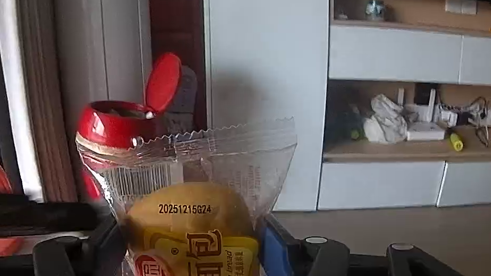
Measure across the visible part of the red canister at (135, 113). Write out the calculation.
Actual span ≈ 34.1 cm
Edge pixels: (80, 150), (179, 84)
Span in the image = √((179 - 80)² + (150 - 84)²) = 119 px
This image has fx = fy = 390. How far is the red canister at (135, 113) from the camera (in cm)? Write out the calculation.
Distance from the camera = focal length × actual span / span in the image = 390 × 34.1 / 119 = 111.8 cm
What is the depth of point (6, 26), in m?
1.034
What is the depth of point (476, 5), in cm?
132.0
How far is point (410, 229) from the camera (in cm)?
138.6
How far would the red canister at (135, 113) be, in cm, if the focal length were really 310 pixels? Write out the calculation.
Distance from the camera = focal length × actual span / span in the image = 310 × 34.1 / 119 = 88.8 cm
